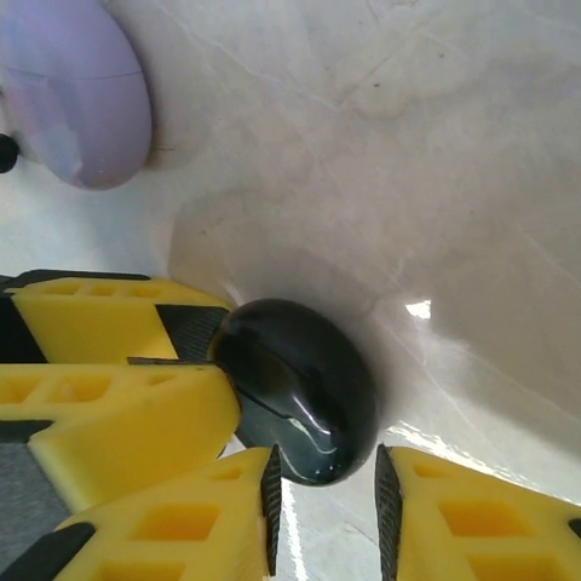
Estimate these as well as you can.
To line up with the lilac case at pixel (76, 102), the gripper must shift left.
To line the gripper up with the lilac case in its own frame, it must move 64 mm up.
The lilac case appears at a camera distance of 110 mm.
